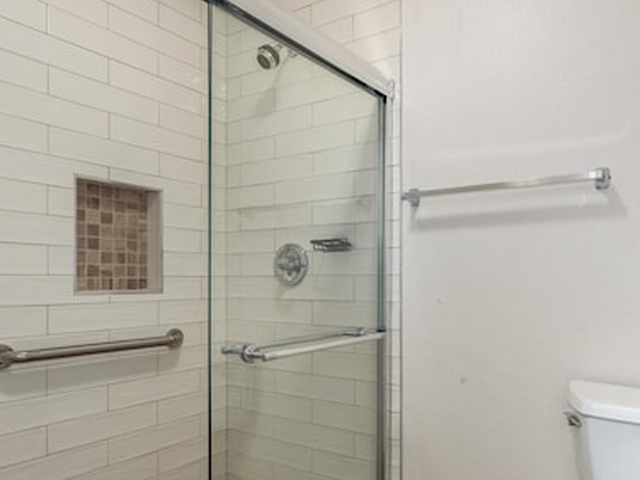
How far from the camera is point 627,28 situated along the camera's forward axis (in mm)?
1374

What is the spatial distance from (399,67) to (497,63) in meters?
0.36

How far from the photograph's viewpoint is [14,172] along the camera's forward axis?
170cm

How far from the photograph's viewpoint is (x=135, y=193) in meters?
2.08

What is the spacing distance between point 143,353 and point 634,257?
1696mm

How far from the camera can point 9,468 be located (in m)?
1.61

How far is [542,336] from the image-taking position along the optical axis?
1.43 metres

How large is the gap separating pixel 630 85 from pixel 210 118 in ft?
3.65

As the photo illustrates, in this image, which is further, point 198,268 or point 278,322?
point 198,268

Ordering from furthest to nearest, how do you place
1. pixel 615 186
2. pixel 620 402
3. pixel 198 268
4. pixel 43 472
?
pixel 198 268 > pixel 43 472 > pixel 615 186 > pixel 620 402

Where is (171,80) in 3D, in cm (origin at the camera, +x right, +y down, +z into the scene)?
(-59, -63, 219)

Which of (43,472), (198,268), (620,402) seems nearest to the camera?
(620,402)

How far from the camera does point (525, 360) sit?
1453mm

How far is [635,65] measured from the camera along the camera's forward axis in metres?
1.35

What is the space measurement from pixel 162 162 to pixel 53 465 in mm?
1151

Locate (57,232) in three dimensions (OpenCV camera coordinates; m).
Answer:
(-0.86, -0.02, 1.80)

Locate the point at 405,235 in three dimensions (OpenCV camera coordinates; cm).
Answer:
(30, -1, 174)

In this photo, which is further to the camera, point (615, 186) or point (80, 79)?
point (80, 79)

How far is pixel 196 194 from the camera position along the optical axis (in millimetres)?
2229

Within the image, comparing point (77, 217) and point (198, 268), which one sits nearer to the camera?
point (77, 217)

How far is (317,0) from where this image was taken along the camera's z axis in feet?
6.74

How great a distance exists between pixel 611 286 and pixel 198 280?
5.14 feet

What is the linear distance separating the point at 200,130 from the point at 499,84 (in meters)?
1.24
